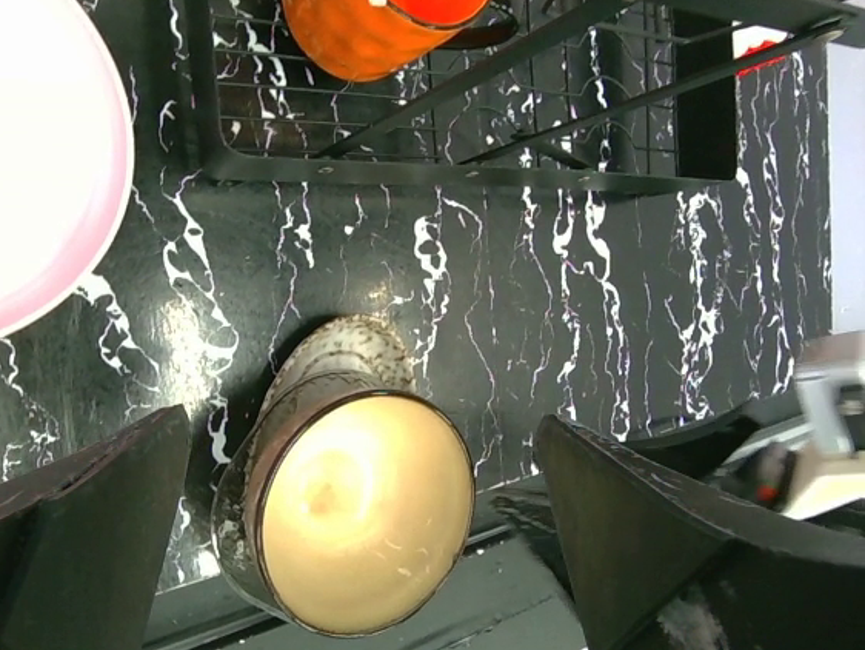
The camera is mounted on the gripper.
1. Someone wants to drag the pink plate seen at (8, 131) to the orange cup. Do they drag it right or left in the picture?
Right
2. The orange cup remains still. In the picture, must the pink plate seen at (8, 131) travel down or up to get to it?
Up
